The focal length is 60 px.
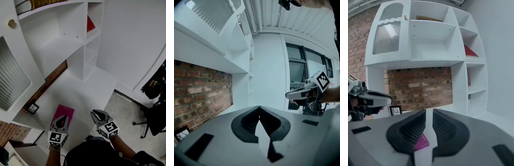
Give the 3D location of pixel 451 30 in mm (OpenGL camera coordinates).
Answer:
(193, 483, -462)

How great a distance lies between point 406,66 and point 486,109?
3.005 feet

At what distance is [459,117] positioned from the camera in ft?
0.250

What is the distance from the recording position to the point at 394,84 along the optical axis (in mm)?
623

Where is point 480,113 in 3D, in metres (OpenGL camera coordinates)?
(0.538, -0.345, -0.560)

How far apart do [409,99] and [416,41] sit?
2.070 feet

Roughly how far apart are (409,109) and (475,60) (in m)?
0.819

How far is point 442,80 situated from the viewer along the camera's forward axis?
2.395 feet

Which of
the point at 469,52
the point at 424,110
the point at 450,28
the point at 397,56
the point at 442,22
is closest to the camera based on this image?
the point at 424,110

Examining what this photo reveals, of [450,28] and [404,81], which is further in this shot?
[404,81]

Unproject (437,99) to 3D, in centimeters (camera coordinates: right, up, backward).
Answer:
(8.1, -19.5, -73.4)

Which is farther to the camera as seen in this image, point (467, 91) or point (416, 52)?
point (416, 52)

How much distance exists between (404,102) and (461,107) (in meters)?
0.587

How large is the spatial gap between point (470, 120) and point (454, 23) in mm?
687

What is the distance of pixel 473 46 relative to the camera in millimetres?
560

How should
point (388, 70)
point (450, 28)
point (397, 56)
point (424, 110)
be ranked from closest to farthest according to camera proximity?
point (424, 110) → point (397, 56) → point (450, 28) → point (388, 70)

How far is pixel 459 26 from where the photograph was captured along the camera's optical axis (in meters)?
0.413

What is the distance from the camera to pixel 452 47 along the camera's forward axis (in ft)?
1.727

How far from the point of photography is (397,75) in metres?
0.624

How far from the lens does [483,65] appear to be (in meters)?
0.501

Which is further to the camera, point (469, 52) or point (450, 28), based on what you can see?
point (469, 52)

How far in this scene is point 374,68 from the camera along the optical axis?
372 mm
